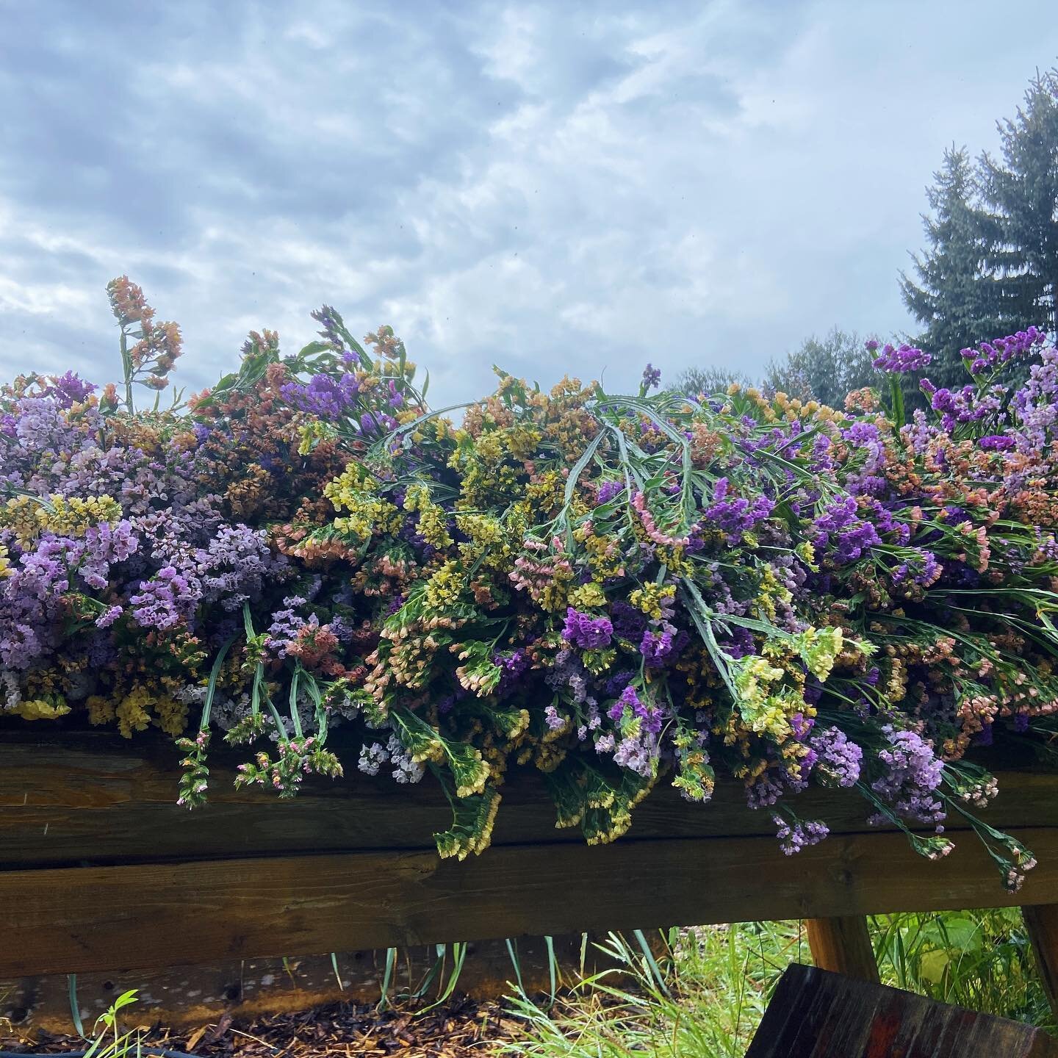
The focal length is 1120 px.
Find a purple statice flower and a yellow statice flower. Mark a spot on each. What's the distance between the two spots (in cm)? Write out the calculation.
Purple statice flower: pixel (910, 776), depth: about 99.2 cm
Yellow statice flower: pixel (427, 516), depth: about 99.0 cm
Offset in the image plane: about 48.6 cm
Depth offset = 99.2 - 99.0 = 0.2 cm
Total distance = sqrt(offset in the image plane^2 + depth offset^2) = sqrt(48.6^2 + 0.2^2) = 48.6 cm
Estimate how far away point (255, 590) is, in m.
0.999
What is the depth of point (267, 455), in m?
1.075
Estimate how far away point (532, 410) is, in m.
1.115
